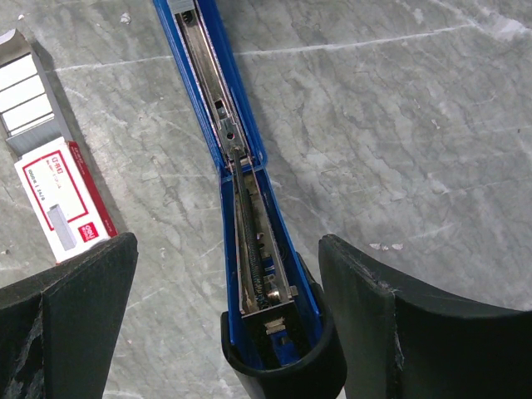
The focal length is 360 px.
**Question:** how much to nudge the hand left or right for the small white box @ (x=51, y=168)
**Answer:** Around 10.9 centimeters left.

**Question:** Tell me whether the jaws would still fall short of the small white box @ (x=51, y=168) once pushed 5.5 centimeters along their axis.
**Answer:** Yes.

